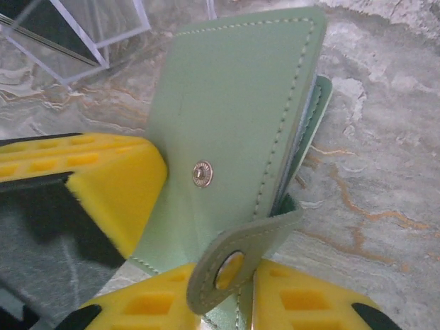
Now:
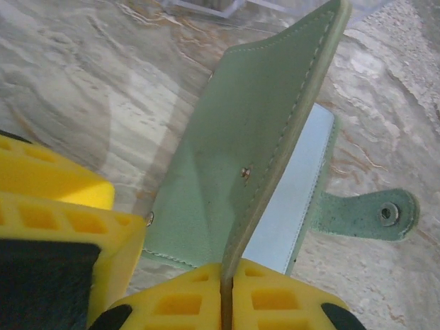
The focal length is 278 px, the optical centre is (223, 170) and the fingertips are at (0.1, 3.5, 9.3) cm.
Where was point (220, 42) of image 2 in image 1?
[113, 92]
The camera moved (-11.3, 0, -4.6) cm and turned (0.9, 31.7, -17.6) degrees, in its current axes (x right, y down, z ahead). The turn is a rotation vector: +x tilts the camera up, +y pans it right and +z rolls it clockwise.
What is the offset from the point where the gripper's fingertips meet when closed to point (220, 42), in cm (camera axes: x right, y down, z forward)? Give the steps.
Same point in image 1: (113, 92)
Lens distortion: small
Without the rotation = (113, 92) rotated by (-0.9, -31.7, 17.6) degrees = (-89, -15)
Disparity in x = -89 − 220 = -309 px
Pixels from centre = -89 − 223 = -312 px
Depth = (focal length × move right − pixels from centre × move ahead) / disparity = (278 × (-11.3) − (-312) × (-4.6)) / (-309) = (-3141.4 − 1435.2) / (-309) = -4576.6 / (-309) = 14.8 cm
Right of the camera = (x − centre x) × depth / focal length = (220 − 223) × 14.8 / 278 = -0.2 cm
Down from the camera = (y − centre y) × depth / focal length = (42 − 170) × 14.8 / 278 = -6.8 cm
Offset = (right, down, depth) − fingertips = (-0.2, -6.8, 14.8) − (0.1, 3.5, 9.3) = (-0.3, -10.3, 5.5) cm
Between the fingers? no
